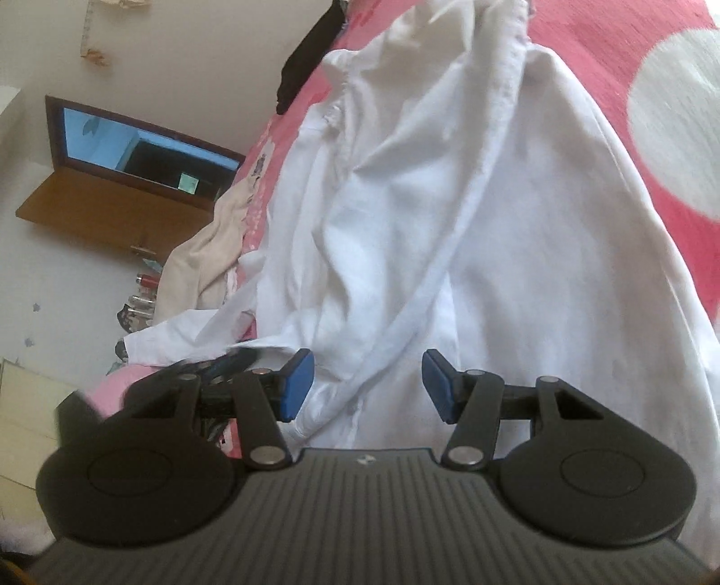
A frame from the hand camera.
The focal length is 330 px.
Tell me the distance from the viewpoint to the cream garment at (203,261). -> approximately 0.646 m
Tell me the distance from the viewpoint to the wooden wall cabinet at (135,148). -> approximately 2.041 m
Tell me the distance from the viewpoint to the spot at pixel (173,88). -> approximately 1.502 m
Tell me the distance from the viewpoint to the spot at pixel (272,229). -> approximately 0.445 m
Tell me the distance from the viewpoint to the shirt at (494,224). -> approximately 0.150 m
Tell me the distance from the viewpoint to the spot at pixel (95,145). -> approximately 1.794 m
